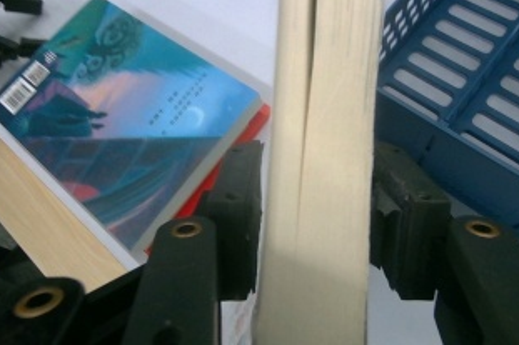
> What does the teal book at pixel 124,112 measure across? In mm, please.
Just about 167 mm.
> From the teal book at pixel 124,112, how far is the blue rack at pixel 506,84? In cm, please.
It comes to 35.4 cm.
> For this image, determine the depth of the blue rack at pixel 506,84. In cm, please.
About 33.1 cm from the camera.
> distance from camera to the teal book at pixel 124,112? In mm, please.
That's 336 mm.
